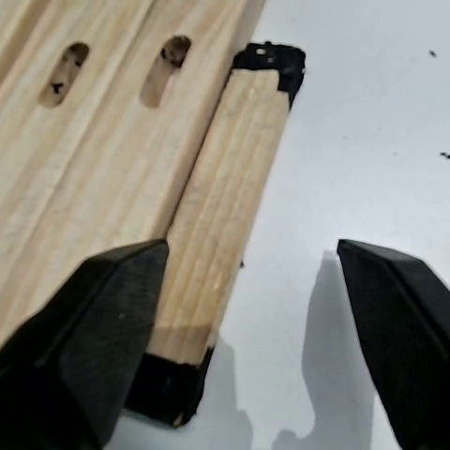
Q: how long is the thing, the short bar
Reply in plain English.
A: Approximately 16 centimetres.
Q: teleop here, will the short bar fit between the pads at 1 centimetre open? Return a boolean.
A: false
Q: How far from the camera would you say the short bar is? Reply in plain English.
A: It's roughly 11 centimetres from the lens.
